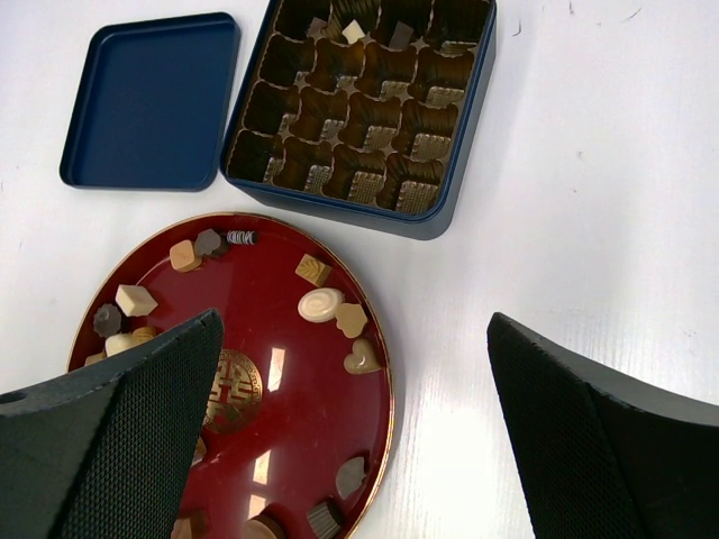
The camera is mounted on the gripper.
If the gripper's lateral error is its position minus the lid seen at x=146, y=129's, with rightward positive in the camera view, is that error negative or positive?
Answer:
positive
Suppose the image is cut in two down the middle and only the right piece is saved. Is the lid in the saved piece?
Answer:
no
